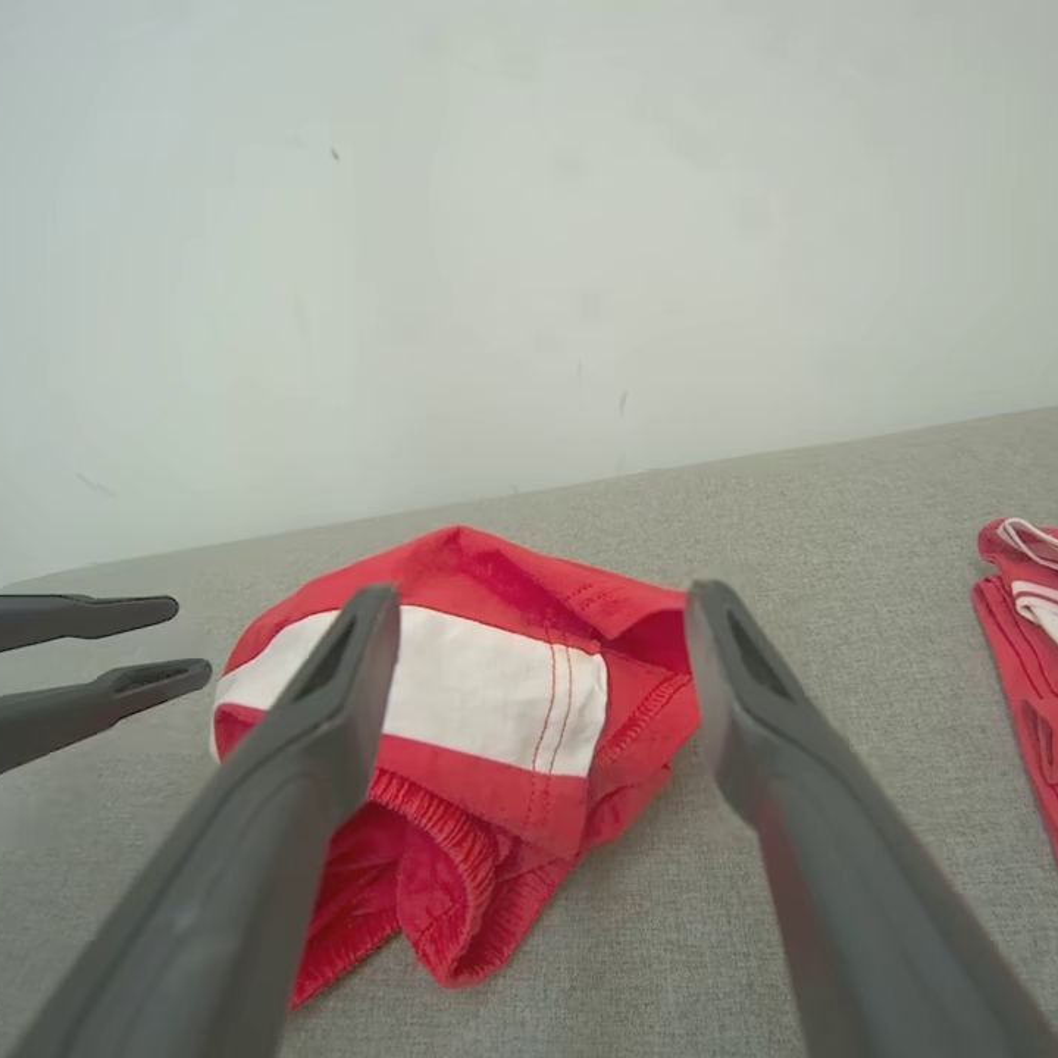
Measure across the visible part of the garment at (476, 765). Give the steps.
Real span ≈ 12.4 cm
Edge pixels: (405, 543), (529, 929)
Span in pixels = √((529 − 405)² + (929 − 543)²) = 405 px
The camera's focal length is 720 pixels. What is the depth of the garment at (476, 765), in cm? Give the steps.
Distance from the camera = focal length × real span / span in pixels = 720 × 12.4 / 405 = 22.0 cm
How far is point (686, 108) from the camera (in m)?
0.501
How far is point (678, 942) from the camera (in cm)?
21.3
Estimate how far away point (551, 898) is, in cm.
23.2
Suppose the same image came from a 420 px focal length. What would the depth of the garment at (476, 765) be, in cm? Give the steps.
Distance from the camera = focal length × real span / span in pixels = 420 × 12.4 / 405 = 12.9 cm
